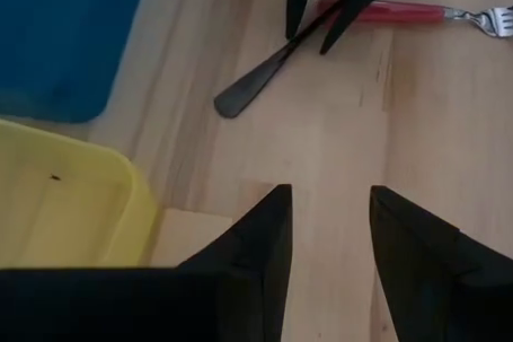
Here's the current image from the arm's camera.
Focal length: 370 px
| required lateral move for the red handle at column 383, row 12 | right |
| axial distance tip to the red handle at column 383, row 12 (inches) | 7.8 |
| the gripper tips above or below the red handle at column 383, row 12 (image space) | below |
